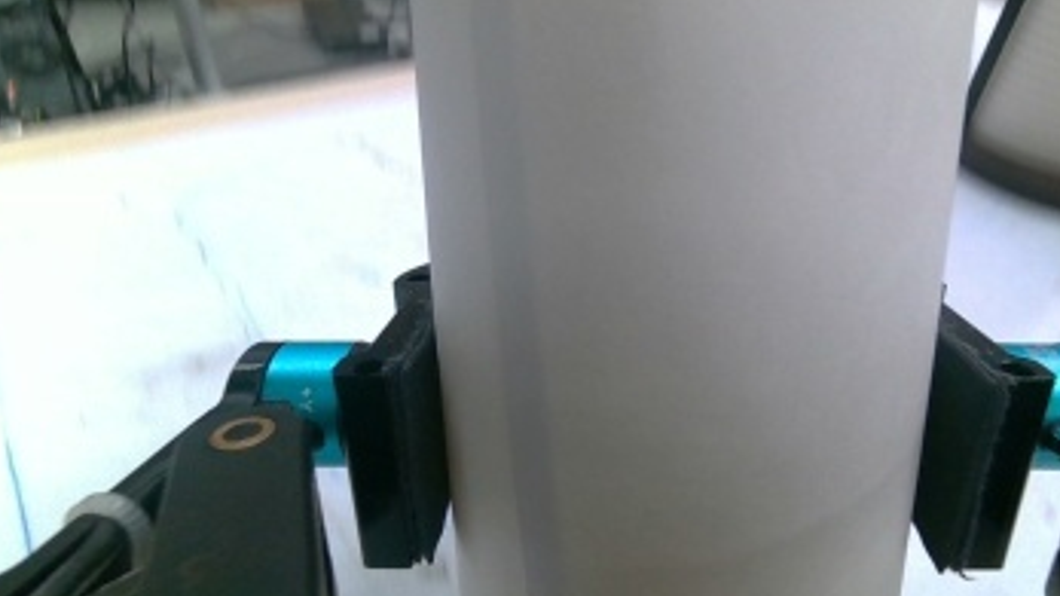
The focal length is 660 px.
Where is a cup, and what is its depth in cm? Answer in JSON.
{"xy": [688, 301], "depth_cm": 6.3}
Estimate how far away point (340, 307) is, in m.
0.19
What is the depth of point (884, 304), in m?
0.07
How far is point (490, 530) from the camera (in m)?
0.08
